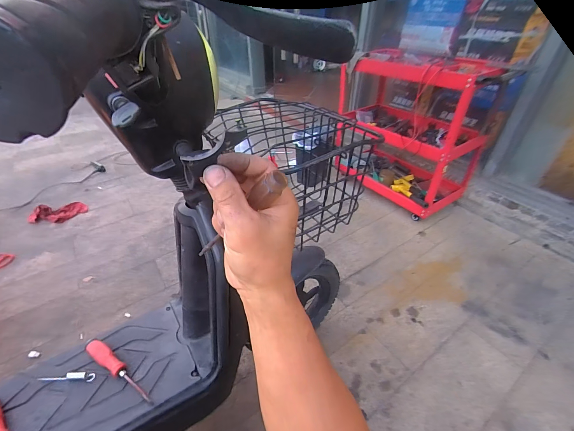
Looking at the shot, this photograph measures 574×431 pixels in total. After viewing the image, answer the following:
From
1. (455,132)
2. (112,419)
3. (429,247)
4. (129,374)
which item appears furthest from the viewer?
(429,247)

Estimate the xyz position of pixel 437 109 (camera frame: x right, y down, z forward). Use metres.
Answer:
(0.786, -0.554, 1.459)

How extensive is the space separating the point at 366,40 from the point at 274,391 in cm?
182.1

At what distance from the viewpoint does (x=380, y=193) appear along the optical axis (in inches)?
54.81

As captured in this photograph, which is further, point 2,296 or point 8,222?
point 8,222

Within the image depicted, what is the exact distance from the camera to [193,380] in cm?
57.7

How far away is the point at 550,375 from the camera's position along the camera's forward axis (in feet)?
2.733

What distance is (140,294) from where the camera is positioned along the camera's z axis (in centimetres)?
112.1

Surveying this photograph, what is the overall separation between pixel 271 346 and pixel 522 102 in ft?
4.916

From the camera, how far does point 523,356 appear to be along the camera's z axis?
2.821ft

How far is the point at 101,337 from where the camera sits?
25.66 inches

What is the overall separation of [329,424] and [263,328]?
0.100 m

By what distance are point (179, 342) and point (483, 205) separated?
1.399 m

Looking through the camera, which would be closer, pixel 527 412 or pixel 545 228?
pixel 527 412

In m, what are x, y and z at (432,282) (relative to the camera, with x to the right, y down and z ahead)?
(0.586, 0.268, 1.123)

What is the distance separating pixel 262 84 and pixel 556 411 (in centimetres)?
279.7

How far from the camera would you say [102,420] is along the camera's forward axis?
520 millimetres

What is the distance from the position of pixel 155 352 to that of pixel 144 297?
0.558 metres

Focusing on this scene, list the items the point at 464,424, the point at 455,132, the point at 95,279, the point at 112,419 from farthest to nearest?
1. the point at 95,279
2. the point at 455,132
3. the point at 464,424
4. the point at 112,419

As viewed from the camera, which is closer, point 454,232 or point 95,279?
point 95,279

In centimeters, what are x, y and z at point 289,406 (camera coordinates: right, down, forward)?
(0.2, 16.8, 24.5)

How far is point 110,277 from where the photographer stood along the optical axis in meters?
1.164

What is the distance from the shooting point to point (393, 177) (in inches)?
58.43
